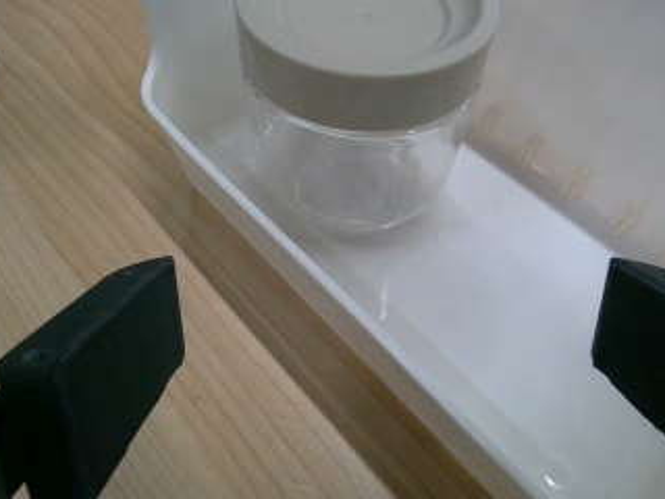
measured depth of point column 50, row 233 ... 19.4 cm
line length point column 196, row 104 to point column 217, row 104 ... 1.1 cm
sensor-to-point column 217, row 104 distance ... 20.7 cm
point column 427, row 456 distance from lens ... 15.0 cm
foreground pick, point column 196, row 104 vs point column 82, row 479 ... Point column 82, row 479
